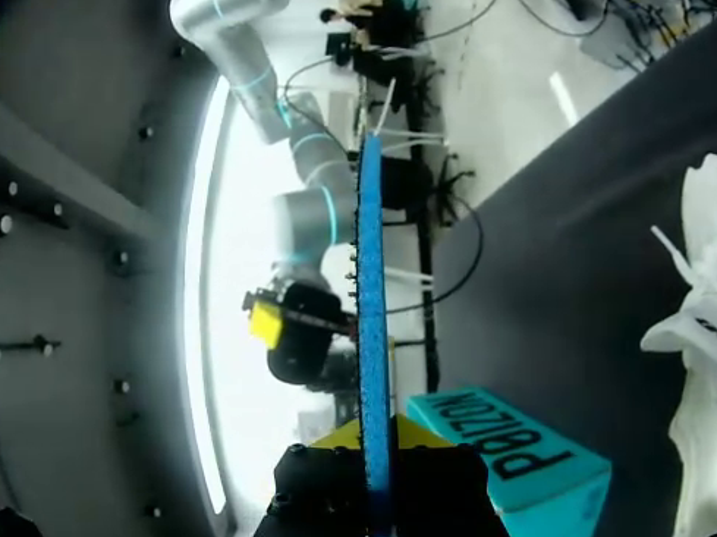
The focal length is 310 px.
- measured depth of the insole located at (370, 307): 3.4 in
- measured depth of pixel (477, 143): 81.1 in
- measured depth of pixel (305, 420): 101.1 in
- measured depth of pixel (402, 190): 87.9 in
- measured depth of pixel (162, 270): 108.1 in
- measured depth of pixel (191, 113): 125.1 in
